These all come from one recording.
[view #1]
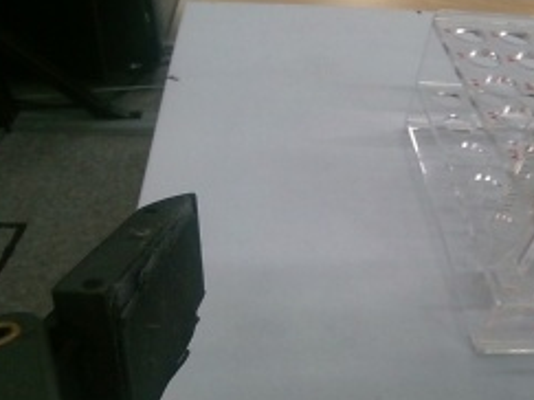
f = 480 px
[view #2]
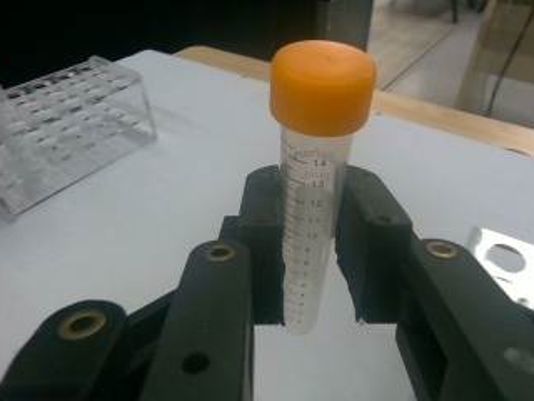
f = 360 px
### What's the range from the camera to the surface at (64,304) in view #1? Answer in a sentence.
The camera is separated from the surface at (64,304) in view #1 by 6.5 cm.

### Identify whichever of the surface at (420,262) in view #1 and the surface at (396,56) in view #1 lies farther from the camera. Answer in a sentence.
As for the surface at (420,262) in view #1 and the surface at (396,56) in view #1, the farther away is the surface at (396,56) in view #1.

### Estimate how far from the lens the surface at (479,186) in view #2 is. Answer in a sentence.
In camera coordinates, the surface at (479,186) in view #2 has a depth of 32.1 cm.

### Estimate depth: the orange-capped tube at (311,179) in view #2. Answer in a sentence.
The orange-capped tube at (311,179) in view #2 is at a depth of 8.2 cm.

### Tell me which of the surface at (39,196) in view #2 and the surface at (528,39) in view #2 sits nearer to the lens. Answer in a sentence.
Between the surface at (39,196) in view #2 and the surface at (528,39) in view #2, the one more in the foreground is the surface at (39,196) in view #2.

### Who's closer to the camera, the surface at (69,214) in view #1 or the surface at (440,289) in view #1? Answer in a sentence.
Out of the surface at (69,214) in view #1 and the surface at (440,289) in view #1, closest to the camera is the surface at (440,289) in view #1.

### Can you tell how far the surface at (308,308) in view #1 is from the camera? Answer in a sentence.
The camera is separated from the surface at (308,308) in view #1 by 19.9 cm.

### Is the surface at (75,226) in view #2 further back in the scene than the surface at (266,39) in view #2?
No.

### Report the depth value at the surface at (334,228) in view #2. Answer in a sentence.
The camera sees the surface at (334,228) in view #2 at a depth of 9.8 cm.

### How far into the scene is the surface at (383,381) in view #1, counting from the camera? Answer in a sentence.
The surface at (383,381) in view #1 appears at a camera distance of 17.4 cm.

